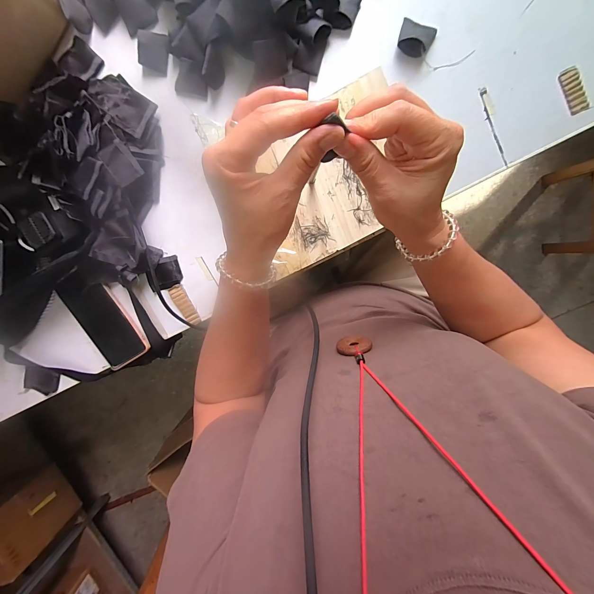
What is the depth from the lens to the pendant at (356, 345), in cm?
28.8
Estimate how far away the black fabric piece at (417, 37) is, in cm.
33.4
